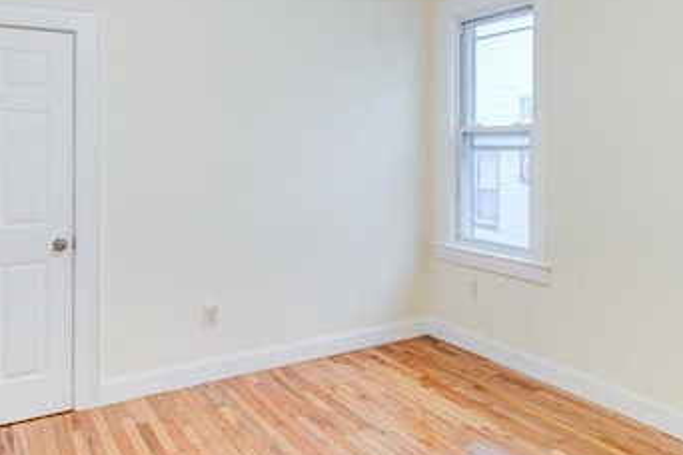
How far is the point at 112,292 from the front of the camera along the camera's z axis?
11.8 ft

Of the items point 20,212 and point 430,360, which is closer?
point 20,212

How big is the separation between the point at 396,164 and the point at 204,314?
5.31 ft

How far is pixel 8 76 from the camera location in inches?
129

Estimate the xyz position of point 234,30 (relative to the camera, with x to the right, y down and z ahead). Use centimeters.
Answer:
(-60, -115, 381)

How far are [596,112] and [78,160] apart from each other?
267cm

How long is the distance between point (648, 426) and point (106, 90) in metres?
3.21

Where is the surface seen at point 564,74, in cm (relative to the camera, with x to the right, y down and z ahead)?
(123, -84, 340)

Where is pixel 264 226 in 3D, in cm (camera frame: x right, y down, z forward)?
(-45, -1, 400)

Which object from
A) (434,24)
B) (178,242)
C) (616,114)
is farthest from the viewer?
(434,24)

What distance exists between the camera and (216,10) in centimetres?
376

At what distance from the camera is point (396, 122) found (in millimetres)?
4428

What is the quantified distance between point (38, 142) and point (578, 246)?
9.23ft

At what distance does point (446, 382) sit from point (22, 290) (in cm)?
227

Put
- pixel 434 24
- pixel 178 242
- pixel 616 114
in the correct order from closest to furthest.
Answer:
pixel 616 114 → pixel 178 242 → pixel 434 24

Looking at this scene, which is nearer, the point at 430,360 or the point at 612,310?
the point at 612,310

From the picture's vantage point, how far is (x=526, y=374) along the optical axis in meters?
3.72

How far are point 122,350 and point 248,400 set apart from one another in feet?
2.40

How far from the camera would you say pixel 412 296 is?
15.1ft

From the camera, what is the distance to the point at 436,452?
2857mm

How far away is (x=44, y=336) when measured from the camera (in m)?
3.45

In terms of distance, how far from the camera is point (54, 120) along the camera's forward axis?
3391 mm

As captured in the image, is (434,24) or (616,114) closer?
(616,114)
